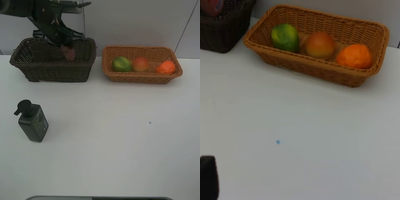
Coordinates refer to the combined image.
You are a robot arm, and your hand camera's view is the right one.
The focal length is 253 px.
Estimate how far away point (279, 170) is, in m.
0.402
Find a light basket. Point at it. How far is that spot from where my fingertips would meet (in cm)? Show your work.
Where the fingertips would meet: at (312, 164), depth ≈ 12.0 cm
Light basket: at (314, 64), depth ≈ 49.1 cm
Ahead = object depth - fingertip depth = 49.1 - 12.0 = 37.1 cm
Right of the fingertips ≈ 1.1 cm
Down from the fingertips ≈ -10.0 cm
Total distance = √(ahead² + right² + down²) = √(37.1² + 1.1² + (-10.0)²) = 38.4 cm
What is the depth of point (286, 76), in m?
0.545
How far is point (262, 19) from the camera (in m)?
0.568
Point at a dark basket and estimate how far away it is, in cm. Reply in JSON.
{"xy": [212, 35], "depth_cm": 53.5}
